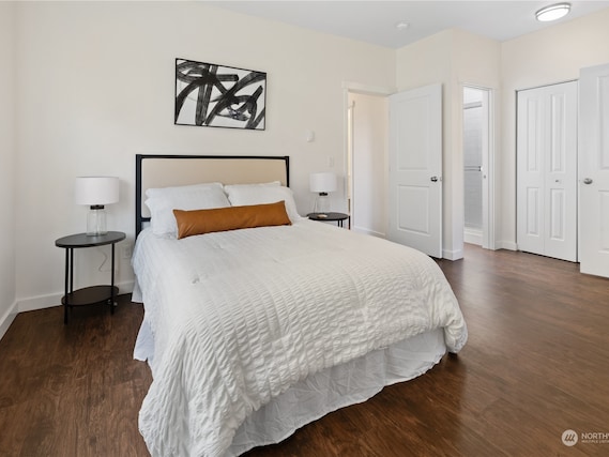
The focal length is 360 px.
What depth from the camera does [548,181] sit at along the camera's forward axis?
436 cm

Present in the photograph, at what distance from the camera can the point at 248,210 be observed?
286cm

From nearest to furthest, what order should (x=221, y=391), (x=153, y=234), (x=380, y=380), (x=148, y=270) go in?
(x=221, y=391) → (x=380, y=380) → (x=148, y=270) → (x=153, y=234)

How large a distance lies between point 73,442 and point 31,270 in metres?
1.98

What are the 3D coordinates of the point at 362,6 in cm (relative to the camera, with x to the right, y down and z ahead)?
(57, -218, 354)

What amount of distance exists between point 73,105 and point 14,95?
0.38 metres

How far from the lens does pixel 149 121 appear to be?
3199mm

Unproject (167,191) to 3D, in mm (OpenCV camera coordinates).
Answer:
(-1136, -309, 2950)

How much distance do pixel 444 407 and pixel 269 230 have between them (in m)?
1.61

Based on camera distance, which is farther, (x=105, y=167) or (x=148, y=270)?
(x=105, y=167)

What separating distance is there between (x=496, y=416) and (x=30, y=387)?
222 cm

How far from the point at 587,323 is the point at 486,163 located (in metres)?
2.81

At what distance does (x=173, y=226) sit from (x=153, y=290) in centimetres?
95

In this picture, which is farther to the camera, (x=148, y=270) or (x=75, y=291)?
(x=75, y=291)

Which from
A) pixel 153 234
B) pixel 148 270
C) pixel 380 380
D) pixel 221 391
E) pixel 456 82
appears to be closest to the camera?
pixel 221 391

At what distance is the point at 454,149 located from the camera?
13.9 ft

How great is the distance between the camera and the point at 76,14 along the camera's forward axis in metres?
2.87

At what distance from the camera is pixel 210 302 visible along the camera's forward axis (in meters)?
1.36

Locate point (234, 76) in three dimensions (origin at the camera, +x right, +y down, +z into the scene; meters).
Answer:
(-0.69, -1.51, 3.55)

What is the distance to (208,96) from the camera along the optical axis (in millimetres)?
3440

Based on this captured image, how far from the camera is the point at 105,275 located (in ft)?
10.2

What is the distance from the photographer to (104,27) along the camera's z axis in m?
2.97

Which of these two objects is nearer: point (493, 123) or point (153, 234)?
point (153, 234)
